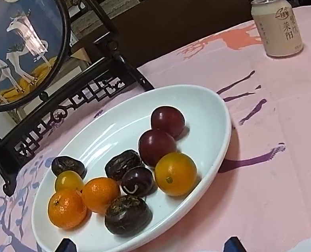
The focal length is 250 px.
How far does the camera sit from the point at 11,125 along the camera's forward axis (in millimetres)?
1425

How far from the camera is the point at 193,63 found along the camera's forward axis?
1.529ft

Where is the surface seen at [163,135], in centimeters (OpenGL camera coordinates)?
(0.7, -0.9, -24.2)

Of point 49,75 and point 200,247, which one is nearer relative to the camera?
point 200,247

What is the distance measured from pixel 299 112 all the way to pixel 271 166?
7.6cm

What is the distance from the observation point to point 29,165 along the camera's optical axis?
507mm

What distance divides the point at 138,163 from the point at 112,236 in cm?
8.2

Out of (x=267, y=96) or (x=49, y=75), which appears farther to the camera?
(x=49, y=75)

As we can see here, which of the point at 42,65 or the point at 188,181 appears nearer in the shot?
the point at 188,181

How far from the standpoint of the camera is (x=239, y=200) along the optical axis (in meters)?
0.179

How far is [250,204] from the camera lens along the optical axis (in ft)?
0.558

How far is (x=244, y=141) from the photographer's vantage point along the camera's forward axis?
225mm

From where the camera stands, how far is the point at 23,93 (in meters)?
0.465

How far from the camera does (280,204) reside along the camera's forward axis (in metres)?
0.156

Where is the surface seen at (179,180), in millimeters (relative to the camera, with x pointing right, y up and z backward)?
(19, -42, -187)

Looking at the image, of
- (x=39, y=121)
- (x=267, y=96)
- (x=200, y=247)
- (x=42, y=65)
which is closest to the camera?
(x=200, y=247)

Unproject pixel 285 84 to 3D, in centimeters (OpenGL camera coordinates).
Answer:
(15.7, 5.8, -26.8)

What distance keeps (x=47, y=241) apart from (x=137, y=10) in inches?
42.87

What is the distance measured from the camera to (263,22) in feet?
1.013

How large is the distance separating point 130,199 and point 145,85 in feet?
0.947

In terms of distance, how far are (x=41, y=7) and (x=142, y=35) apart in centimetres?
75.2

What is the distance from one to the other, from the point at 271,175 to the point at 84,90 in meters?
0.425

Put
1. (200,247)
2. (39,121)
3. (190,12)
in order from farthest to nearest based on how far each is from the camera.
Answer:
(190,12), (39,121), (200,247)
